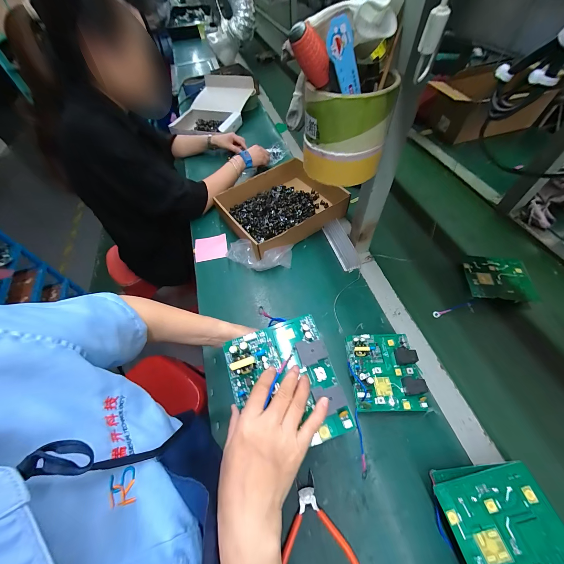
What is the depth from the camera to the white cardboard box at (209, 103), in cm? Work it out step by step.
Opposite edges: (170, 130), (252, 78)
True span across the view ≈ 42.2 cm
Span in the image = √((252 − 170)² + (130 − 78)²) = 97 px
Focal length ≈ 240 px
Depth = focal length × true span / span in the image = 240 × 42.2 / 97 = 104.4 cm
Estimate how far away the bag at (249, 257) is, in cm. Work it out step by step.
Opposite edges: (227, 252), (291, 260)
True span across the view ≈ 16.1 cm
Span in the image = √((291 − 227)² + (260 − 252)²) = 64 px
Depth = focal length × true span / span in the image = 240 × 16.1 / 64 = 60.4 cm
